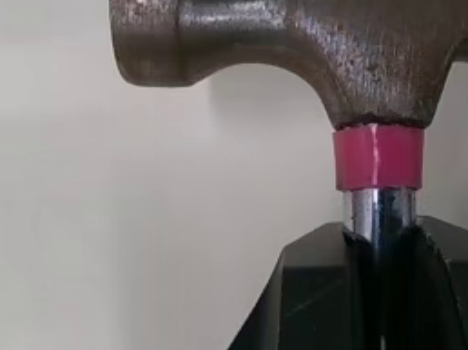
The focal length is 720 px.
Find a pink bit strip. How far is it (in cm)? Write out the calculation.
Pixel: (376, 155)
Edges: (336, 157), (421, 157)
Span in pixels = 421 - 336 = 85 px
Real span ≈ 1.2 cm
Distance from the camera = focal length × real span / span in pixels = 720 × 1.2 / 85 = 10.2 cm
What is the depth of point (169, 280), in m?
0.119
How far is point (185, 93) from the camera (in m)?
0.127
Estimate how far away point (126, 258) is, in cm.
11.9
